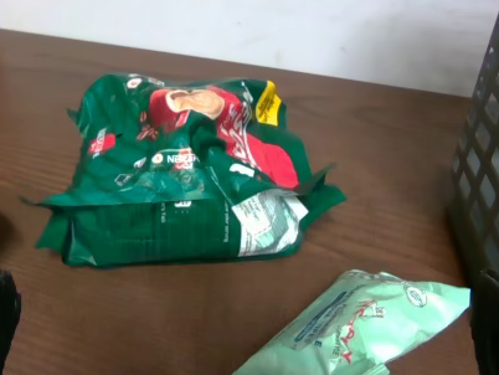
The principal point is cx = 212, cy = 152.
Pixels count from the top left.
> How far is the pale green packet from the closed-fingertip point along each camera axis (x forward, y left, z up)? Report x, y, z in cm, measured from the fingertips.
11.9, -8.8, -5.3
